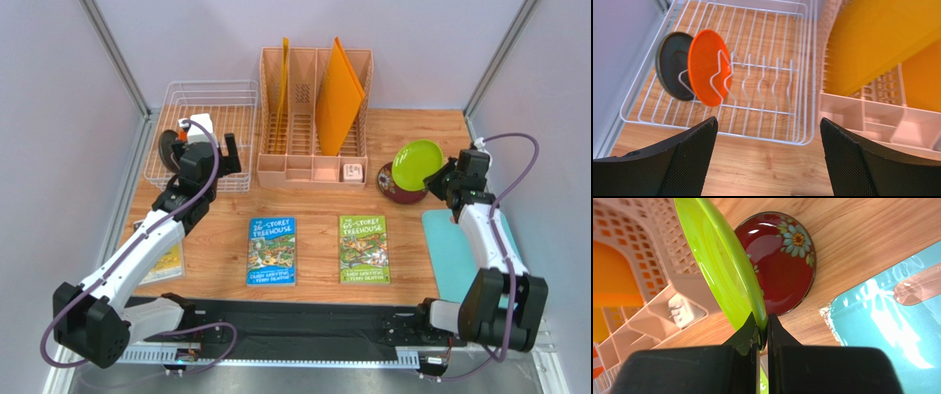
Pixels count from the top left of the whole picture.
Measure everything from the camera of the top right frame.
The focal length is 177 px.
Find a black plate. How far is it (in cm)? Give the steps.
Pixel: (670, 69)
Edge pixels: (673, 32), (674, 98)
Span in pixels = √((674 − 673)² + (98 − 32)²) = 66 px
Physical span ≈ 12.4 cm
Distance = focal length × physical span / span in pixels = 177 × 12.4 / 66 = 33.3 cm
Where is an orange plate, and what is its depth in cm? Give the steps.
Pixel: (705, 69)
Edge pixels: (709, 29), (709, 106)
Span in pixels = 106 − 29 = 77 px
Physical span ≈ 14.7 cm
Distance = focal length × physical span / span in pixels = 177 × 14.7 / 77 = 33.8 cm
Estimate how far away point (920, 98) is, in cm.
35.4
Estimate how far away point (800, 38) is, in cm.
49.2
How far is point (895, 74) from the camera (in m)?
0.371
